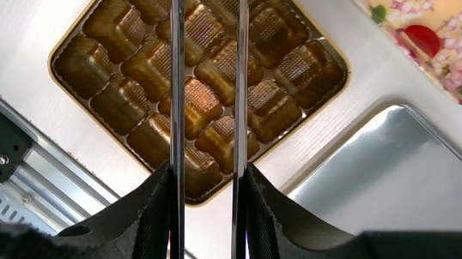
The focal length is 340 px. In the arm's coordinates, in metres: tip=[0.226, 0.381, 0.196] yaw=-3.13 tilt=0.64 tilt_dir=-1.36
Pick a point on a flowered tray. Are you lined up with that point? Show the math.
Flowered tray: pixel (445, 1)
Going straight down, the gripper lands at: (238, 101)
Gap right in the image: about 0.163 m
Gap up in the image: about 0.087 m
Image right, in the arm's axes = (cos(yaw), sin(yaw)) = (cos(-3.13), sin(-3.13)) = (-1.000, -0.012)
Image up, in the arm's axes = (-sin(yaw), cos(yaw)) = (0.012, -1.000)
Move = gap right * image right + gap up * image up = 0.163 * (-1.000, -0.012) + 0.087 * (0.012, -1.000) = (-0.162, -0.089) m
New position = tip + move = (0.226, 0.381) + (-0.162, -0.089) = (0.064, 0.292) m
Length of the move = sqrt((-0.162)^2 + (-0.089)^2) = 0.185 m
Lined up (within 0.02 m)? 0.185 >= 0.02, so no
